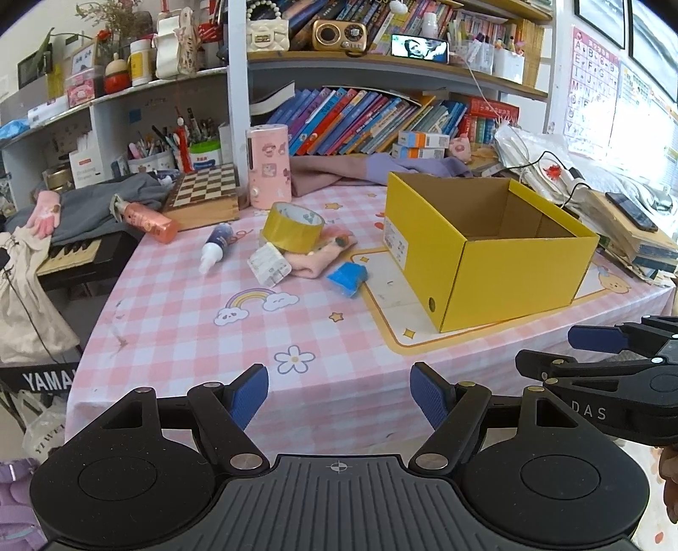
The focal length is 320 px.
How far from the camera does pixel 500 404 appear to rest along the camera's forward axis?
84 millimetres

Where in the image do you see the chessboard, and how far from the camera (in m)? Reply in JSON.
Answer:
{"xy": [203, 193], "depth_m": 0.549}

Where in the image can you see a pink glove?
[45, 214]

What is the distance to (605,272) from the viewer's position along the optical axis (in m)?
0.463

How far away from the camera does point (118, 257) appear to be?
17.99 inches

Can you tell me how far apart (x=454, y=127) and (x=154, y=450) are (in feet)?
3.291

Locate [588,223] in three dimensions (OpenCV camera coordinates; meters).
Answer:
(0.584, -0.164, 0.563)

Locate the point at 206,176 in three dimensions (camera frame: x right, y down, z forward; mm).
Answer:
(-306, -266, 644)

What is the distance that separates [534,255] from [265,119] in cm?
70.1

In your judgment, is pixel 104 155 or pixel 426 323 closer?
pixel 426 323

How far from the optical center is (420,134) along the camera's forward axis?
29.74 inches

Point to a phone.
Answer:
(631, 211)

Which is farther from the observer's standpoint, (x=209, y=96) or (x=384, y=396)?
(x=209, y=96)

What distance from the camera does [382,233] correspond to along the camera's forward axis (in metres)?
0.522

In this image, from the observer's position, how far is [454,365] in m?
0.316

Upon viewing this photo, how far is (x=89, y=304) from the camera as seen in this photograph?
2.763 feet

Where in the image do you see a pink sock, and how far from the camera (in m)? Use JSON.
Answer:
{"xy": [315, 254], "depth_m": 0.429}

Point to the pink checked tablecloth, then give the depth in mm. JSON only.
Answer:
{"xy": [178, 305], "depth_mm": 364}

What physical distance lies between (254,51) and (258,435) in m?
0.739

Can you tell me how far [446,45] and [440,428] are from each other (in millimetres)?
895

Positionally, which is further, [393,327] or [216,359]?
[393,327]

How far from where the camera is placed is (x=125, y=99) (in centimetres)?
67.5
